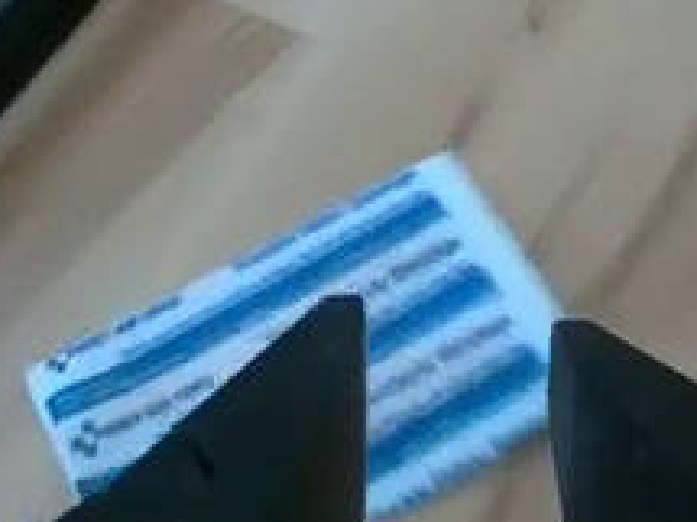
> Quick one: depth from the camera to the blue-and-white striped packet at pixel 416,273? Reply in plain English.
It's 19.0 cm away.
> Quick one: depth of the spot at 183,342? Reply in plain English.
It's 19.4 cm away.
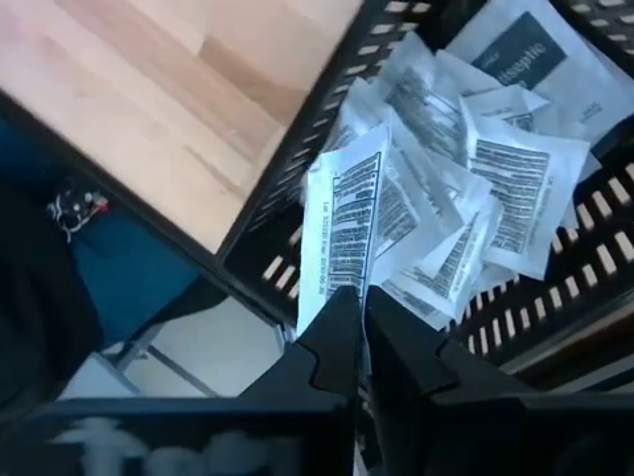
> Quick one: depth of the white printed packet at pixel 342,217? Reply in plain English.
It's 11.2 cm away.
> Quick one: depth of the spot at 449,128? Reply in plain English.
It's 13.7 cm away.
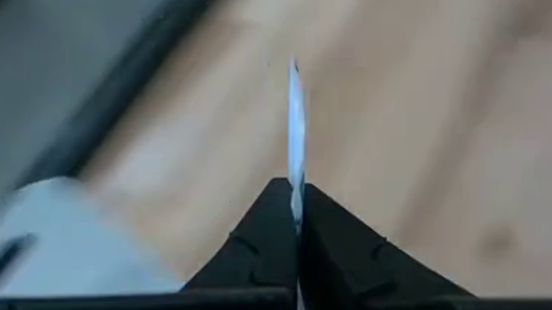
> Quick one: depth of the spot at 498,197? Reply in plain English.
It's 25.4 cm away.
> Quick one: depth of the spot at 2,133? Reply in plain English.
It's 124.5 cm away.
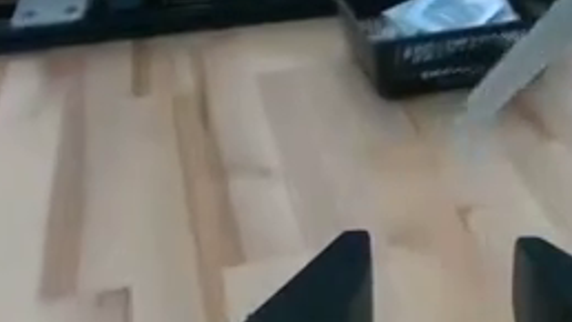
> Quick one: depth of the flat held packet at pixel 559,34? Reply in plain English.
It's 16.5 cm away.
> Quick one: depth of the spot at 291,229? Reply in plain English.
It's 39.3 cm away.
